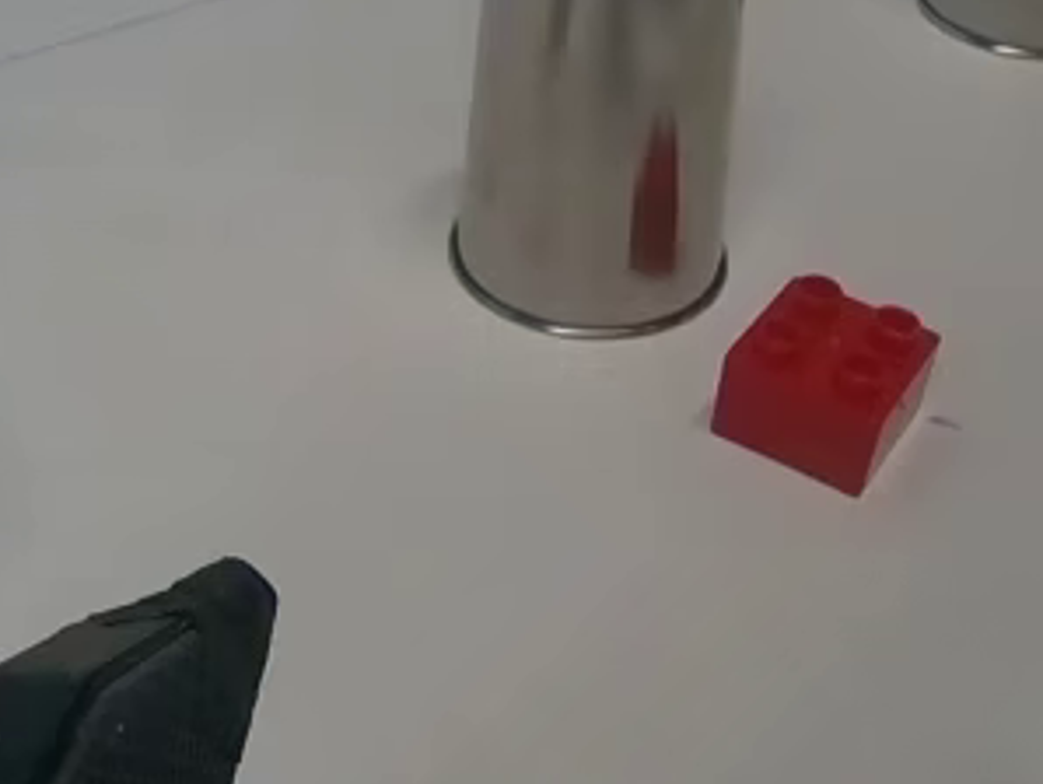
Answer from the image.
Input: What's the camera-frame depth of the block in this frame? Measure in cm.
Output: around 24.4 cm
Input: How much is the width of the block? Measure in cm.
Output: around 3.4 cm
